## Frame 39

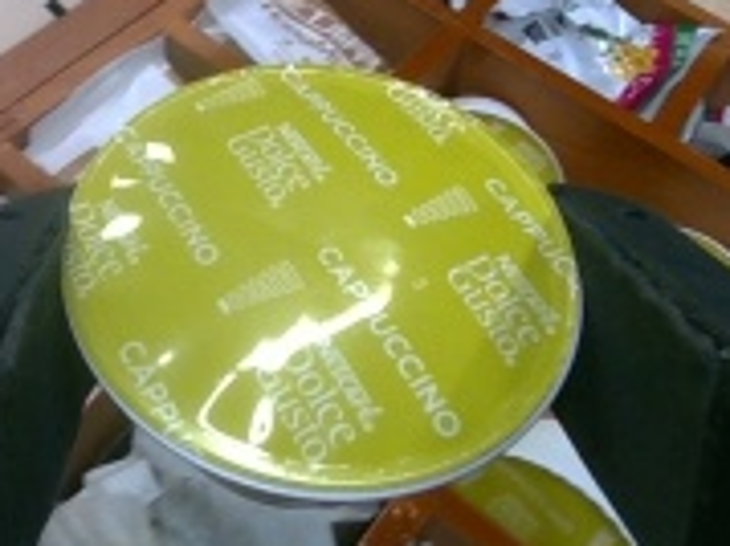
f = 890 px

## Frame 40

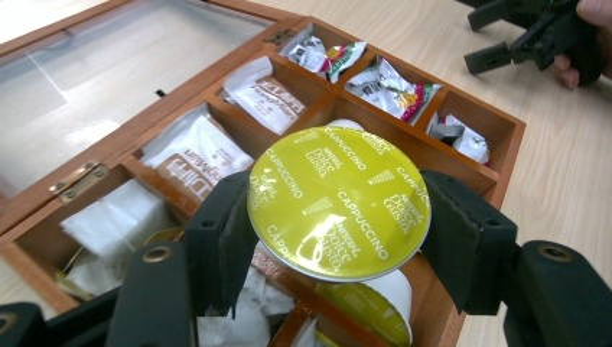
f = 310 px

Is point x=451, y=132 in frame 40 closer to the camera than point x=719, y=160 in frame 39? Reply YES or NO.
YES

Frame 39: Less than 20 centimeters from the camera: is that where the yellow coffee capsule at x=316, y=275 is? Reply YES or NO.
YES

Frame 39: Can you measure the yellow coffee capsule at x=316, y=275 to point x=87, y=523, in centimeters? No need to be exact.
11

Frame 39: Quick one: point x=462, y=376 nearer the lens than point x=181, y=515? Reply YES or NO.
YES

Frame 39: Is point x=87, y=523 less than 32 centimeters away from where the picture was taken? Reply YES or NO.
YES

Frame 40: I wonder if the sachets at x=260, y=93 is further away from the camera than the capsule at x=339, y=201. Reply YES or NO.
YES

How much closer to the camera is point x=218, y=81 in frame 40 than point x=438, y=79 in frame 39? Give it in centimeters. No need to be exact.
5

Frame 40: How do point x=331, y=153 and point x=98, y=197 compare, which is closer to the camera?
point x=331, y=153

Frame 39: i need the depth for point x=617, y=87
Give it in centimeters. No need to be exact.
28

